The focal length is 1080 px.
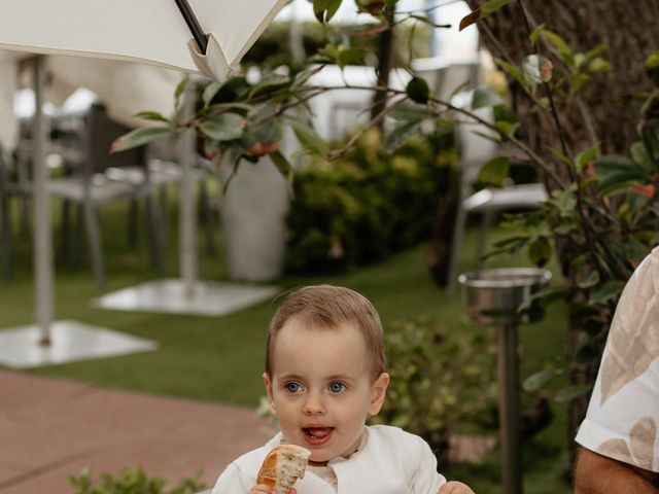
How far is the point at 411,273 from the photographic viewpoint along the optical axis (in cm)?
773

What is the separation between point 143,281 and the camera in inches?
303

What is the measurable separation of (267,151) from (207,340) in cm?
367

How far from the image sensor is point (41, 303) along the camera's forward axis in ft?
18.2

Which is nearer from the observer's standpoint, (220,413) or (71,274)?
(220,413)

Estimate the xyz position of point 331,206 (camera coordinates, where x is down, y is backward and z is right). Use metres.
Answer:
(-0.28, -7.50, 0.01)

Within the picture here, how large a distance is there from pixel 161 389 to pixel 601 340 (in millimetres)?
2856

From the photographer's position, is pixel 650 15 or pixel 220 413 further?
pixel 220 413

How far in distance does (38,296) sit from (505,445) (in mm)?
3273

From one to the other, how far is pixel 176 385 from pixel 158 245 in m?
3.09

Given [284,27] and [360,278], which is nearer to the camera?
[360,278]

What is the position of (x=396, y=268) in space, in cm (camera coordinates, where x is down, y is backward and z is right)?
(16, -797, 50)

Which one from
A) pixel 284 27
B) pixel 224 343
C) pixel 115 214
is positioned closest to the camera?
pixel 224 343

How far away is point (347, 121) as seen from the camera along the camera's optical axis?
11469 mm

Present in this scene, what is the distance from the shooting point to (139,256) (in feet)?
29.1

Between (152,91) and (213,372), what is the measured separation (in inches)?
55.1

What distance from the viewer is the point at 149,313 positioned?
6.59 meters

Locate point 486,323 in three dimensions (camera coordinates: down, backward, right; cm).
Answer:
(20, -283, 41)

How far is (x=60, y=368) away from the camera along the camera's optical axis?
5.29 m

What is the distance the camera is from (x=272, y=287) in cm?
726

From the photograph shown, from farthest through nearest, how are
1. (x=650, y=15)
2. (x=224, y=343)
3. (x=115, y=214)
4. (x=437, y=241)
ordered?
(x=115, y=214) → (x=437, y=241) → (x=224, y=343) → (x=650, y=15)

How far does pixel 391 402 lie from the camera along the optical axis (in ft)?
11.5

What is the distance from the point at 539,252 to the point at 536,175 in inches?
16.9
